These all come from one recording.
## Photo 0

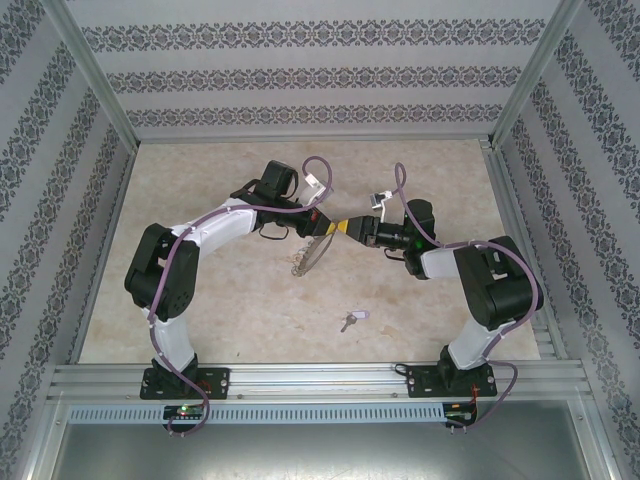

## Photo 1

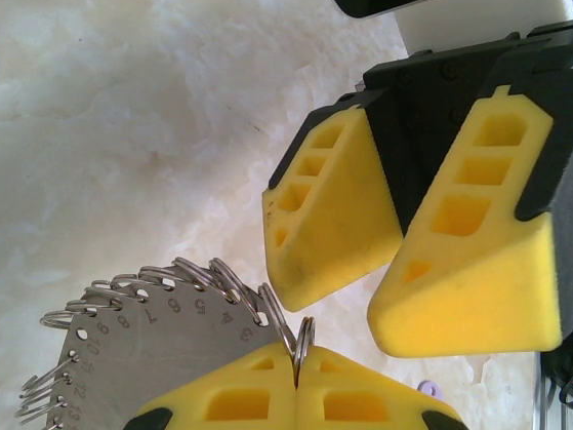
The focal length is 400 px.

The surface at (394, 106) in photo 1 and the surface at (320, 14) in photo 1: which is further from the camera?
The surface at (320, 14) in photo 1
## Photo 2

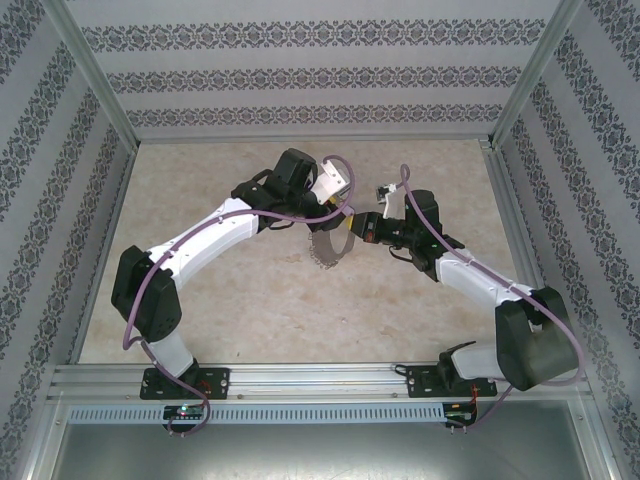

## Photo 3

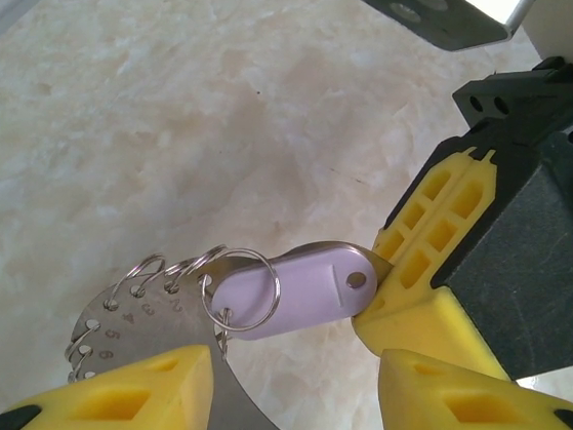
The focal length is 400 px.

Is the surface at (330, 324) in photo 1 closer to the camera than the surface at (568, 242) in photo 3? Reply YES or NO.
NO
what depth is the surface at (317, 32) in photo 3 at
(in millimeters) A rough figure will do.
~410 millimetres
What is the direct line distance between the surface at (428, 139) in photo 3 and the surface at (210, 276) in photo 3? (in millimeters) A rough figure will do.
~298 millimetres
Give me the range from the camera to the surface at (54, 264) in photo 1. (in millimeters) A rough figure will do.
~195 millimetres
